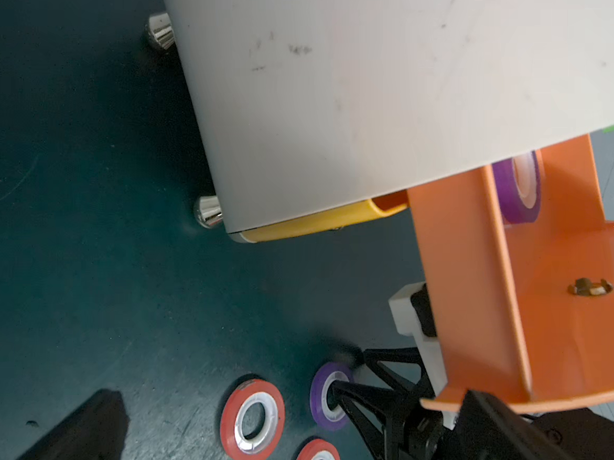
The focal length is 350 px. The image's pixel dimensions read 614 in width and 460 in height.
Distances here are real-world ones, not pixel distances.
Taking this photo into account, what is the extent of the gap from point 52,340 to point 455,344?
0.667 ft

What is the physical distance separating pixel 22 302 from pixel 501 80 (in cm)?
23.6

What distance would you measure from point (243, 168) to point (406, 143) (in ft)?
0.237

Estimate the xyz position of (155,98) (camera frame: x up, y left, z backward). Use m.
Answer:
(0.088, 0.107, -0.242)

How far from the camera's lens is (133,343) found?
21.9cm

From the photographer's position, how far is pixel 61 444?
0.074 m

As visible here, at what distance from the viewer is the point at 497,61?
10.2 centimetres

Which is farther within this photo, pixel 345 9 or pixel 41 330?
pixel 41 330

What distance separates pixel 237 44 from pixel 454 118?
87 mm

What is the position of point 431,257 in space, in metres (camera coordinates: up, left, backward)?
(-0.009, -0.044, -0.127)

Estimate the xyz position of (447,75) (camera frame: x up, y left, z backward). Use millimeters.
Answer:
(43, -42, -105)

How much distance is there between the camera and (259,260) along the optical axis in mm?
289

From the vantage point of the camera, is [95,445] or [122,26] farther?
[122,26]

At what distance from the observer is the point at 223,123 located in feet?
0.509

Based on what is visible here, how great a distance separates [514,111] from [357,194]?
0.050 metres

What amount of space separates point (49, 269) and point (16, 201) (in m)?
0.039

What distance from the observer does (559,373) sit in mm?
124

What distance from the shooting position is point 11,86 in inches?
7.35

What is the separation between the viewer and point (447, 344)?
0.131 meters

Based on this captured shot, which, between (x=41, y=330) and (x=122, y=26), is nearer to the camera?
(x=41, y=330)

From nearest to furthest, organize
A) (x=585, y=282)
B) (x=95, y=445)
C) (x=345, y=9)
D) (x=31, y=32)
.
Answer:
(x=95, y=445), (x=345, y=9), (x=585, y=282), (x=31, y=32)

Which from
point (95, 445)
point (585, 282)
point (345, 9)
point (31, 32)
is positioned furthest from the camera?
point (31, 32)

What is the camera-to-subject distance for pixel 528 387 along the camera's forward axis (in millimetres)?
116
